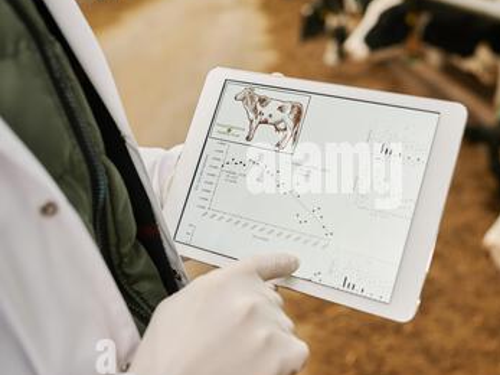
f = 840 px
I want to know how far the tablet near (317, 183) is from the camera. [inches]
roughly 30.6 in
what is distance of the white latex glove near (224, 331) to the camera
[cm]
roughly 63.4 cm
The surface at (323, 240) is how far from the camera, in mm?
roughly 752 mm
